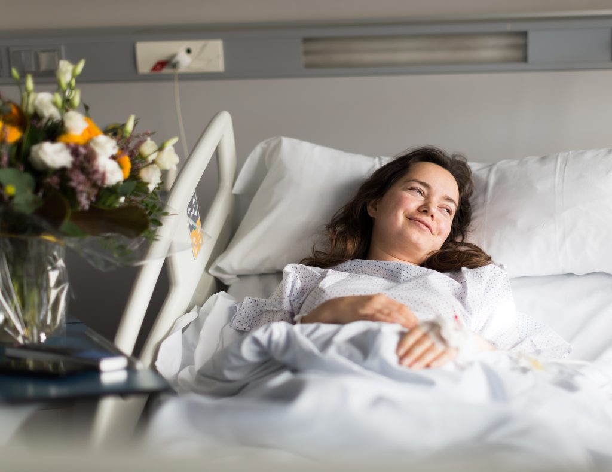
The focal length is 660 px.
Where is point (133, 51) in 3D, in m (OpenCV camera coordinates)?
(-0.65, -0.69, 2.47)

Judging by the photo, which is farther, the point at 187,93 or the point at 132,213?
the point at 187,93

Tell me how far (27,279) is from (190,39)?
1483mm

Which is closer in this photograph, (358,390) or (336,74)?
(358,390)

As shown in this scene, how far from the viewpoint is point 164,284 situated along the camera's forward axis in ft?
8.79

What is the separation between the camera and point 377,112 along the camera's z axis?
8.14 feet

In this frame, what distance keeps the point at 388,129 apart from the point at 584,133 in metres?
0.70

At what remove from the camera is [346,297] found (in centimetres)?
147

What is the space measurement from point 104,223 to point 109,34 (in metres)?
1.53

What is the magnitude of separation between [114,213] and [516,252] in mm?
1167

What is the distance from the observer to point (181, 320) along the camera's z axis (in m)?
1.64

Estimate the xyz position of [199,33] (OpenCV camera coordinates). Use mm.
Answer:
(-389, -741, 2416)

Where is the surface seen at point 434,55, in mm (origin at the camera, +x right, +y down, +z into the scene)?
(463, -649, 2377)

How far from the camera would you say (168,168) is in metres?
1.26

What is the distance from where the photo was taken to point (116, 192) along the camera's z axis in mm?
1168

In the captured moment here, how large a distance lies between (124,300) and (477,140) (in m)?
1.52

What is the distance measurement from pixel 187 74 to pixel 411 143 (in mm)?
887

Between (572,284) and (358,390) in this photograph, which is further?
(572,284)

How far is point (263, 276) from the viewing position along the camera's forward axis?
2.00 metres

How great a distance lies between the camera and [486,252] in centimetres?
189

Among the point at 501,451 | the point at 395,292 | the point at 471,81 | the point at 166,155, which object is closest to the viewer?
the point at 501,451

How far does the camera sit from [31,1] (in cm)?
253

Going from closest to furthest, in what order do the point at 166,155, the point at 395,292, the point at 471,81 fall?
the point at 166,155 → the point at 395,292 → the point at 471,81
